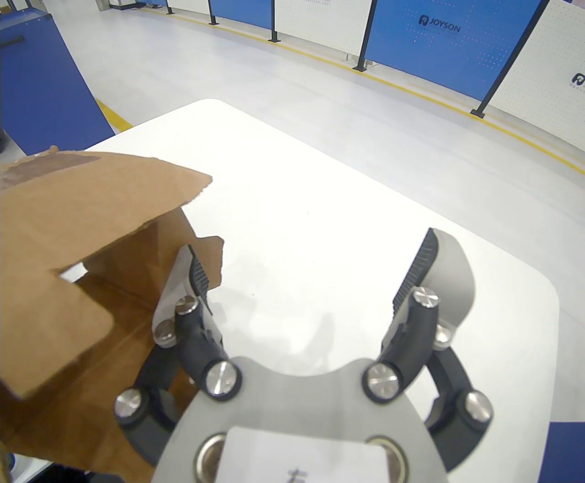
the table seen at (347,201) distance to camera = 46.5 cm.
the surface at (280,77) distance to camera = 250.8 cm.
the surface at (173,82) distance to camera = 228.3 cm.
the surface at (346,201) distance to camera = 46.5 cm.
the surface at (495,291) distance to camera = 37.0 cm.
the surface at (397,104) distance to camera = 227.8 cm.
